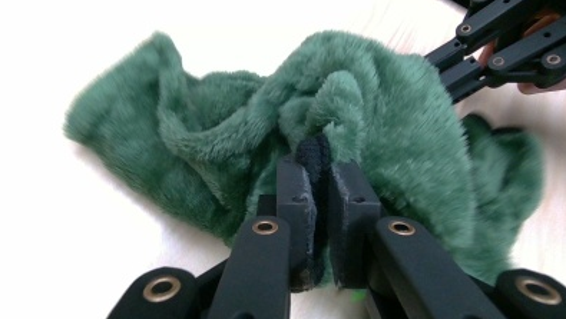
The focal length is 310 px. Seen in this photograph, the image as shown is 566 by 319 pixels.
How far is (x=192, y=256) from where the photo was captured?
153 mm

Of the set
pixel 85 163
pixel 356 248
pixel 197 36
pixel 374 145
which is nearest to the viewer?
pixel 356 248

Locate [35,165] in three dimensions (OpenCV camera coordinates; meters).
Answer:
(-0.126, 0.003, 0.159)

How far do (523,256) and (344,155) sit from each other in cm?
17.5

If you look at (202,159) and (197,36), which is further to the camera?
(197,36)

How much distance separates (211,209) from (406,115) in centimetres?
9.7

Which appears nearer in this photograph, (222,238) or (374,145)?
(374,145)

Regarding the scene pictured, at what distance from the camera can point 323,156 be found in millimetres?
102

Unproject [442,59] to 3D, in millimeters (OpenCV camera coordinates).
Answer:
(89, -56, 172)

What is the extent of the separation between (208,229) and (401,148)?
0.319 feet

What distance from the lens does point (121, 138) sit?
0.16 meters

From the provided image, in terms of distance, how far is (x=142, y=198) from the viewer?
0.531 feet

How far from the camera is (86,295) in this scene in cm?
13.6

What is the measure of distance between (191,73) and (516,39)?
0.20m

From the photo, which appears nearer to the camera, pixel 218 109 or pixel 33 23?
pixel 218 109

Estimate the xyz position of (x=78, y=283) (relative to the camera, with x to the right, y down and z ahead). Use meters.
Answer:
(-0.091, 0.055, 0.138)

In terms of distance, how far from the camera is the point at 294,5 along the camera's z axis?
27.2 centimetres

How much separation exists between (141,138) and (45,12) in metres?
0.13

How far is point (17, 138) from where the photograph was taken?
0.16 meters

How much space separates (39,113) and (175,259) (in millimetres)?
113

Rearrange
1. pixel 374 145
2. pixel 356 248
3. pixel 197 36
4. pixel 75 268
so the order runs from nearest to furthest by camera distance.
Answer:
pixel 356 248 < pixel 374 145 < pixel 75 268 < pixel 197 36

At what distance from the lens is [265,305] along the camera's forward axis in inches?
2.00

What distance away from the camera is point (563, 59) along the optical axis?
0.15 m
